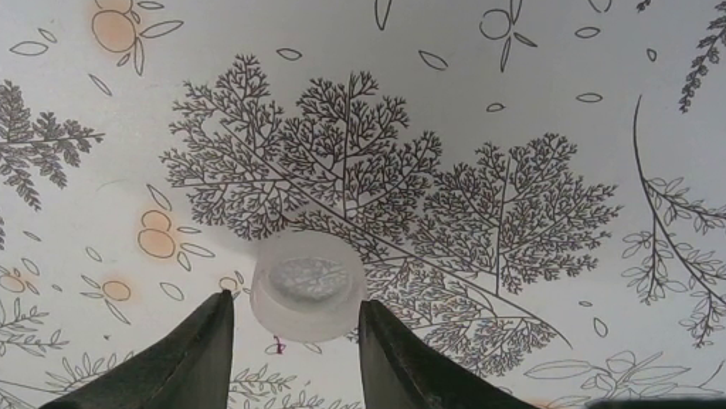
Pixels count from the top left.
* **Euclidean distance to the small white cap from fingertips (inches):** 0.7
